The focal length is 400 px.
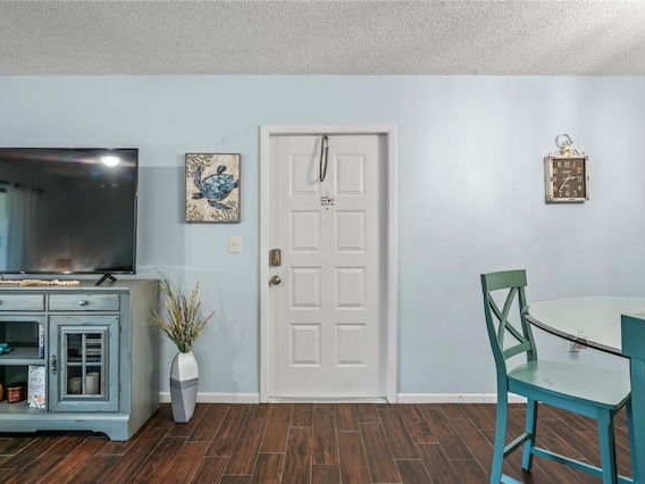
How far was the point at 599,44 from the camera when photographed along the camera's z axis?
2.40 meters

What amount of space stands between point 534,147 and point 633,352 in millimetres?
2366

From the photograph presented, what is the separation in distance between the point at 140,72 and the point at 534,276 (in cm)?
316

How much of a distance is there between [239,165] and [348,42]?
3.58 ft

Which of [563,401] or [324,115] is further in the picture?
[324,115]

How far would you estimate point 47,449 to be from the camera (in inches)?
87.4

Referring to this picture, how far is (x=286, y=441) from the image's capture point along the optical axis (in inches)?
89.9

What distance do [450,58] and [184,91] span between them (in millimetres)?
1851

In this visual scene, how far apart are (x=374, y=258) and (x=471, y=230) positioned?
28.6 inches

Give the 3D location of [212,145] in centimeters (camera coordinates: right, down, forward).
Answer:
(-79, -69, 286)

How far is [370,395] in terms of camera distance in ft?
9.54

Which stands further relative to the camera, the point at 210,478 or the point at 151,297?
the point at 151,297

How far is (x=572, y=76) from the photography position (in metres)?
2.87

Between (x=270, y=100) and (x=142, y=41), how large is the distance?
2.88ft

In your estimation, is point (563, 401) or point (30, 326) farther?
point (30, 326)

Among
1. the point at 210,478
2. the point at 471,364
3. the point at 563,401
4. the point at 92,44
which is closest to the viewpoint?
the point at 563,401

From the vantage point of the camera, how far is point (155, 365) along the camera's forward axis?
2735 mm

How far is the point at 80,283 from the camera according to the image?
2534mm

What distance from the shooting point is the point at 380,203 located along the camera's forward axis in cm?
292

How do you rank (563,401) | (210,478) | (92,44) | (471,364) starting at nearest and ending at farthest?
(563,401) → (210,478) → (92,44) → (471,364)

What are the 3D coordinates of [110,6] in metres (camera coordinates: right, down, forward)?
(-1.07, -1.19, 2.01)

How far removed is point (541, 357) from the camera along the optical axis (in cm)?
287

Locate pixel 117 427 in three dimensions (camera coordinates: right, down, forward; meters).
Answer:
(-1.19, 1.07, 2.30)
